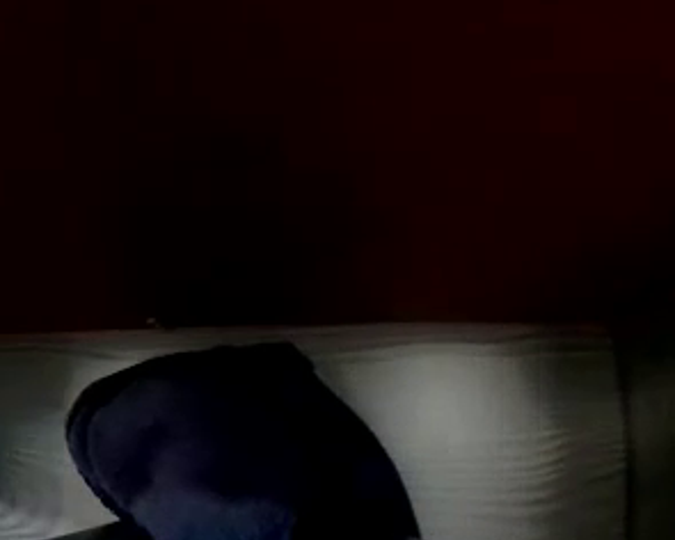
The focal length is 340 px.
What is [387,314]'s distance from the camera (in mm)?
116

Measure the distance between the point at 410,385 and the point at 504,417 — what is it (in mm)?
34

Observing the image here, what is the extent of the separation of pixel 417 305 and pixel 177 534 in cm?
9.3

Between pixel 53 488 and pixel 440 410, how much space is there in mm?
155

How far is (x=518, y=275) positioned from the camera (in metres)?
0.09

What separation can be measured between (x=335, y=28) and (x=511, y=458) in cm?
12.3

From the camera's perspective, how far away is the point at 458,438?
106 millimetres

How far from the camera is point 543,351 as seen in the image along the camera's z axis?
119 millimetres

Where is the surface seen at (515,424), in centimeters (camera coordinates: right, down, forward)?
(6.3, 4.9, 10.8)

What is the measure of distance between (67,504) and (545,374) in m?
0.19

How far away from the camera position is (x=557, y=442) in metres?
0.10

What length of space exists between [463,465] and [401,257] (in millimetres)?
72

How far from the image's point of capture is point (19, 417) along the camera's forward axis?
0.10 m

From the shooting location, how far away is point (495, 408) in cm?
11.0

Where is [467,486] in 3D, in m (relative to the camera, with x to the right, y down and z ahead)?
(0.046, 0.066, 0.099)

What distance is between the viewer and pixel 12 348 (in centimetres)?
11.8

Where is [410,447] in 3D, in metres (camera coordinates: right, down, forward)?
(0.026, 0.056, 0.104)

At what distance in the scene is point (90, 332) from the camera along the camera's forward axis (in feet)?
0.39
